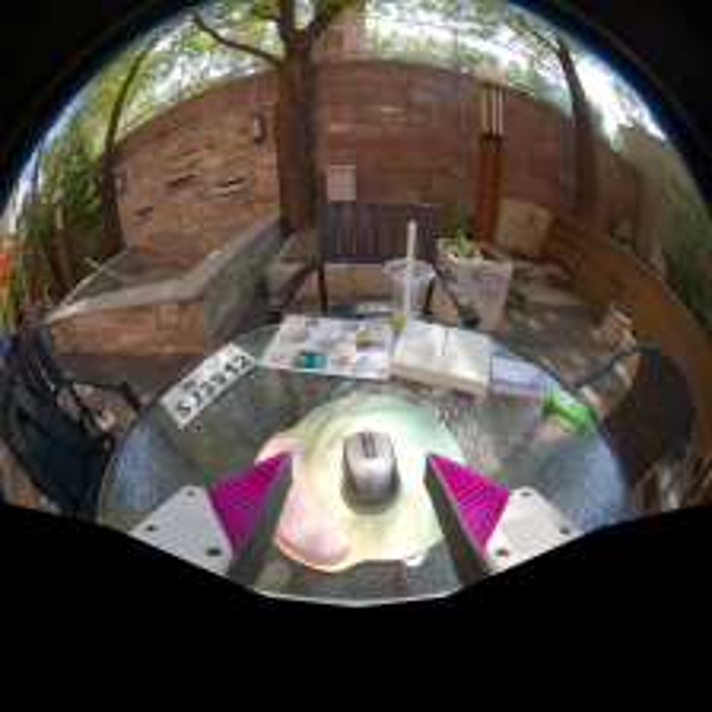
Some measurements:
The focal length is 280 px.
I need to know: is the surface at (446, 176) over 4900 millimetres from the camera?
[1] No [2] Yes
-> [1]
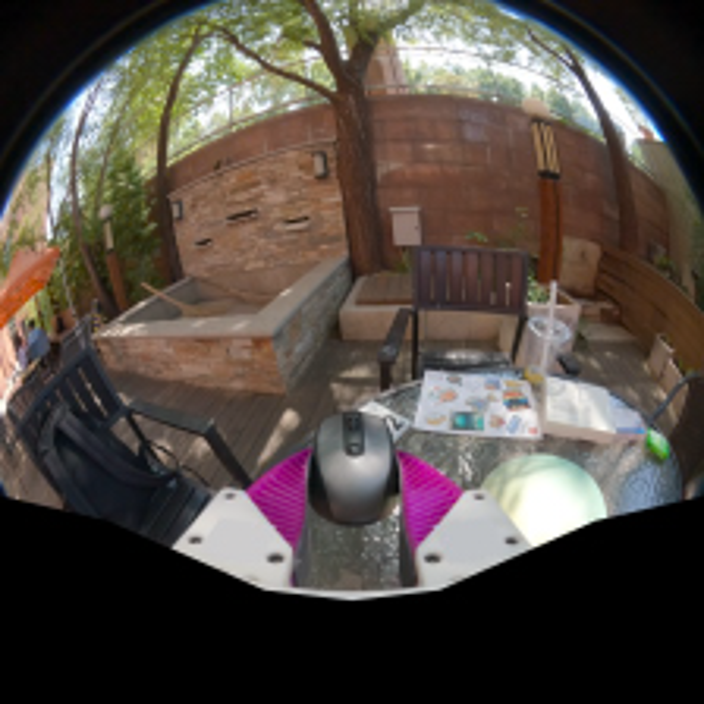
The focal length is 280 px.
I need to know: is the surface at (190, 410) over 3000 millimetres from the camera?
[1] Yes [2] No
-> [2]
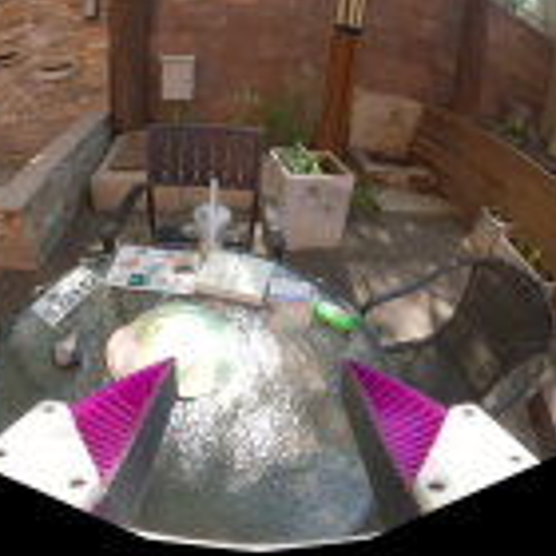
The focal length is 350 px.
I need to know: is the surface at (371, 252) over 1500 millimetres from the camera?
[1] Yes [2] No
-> [1]
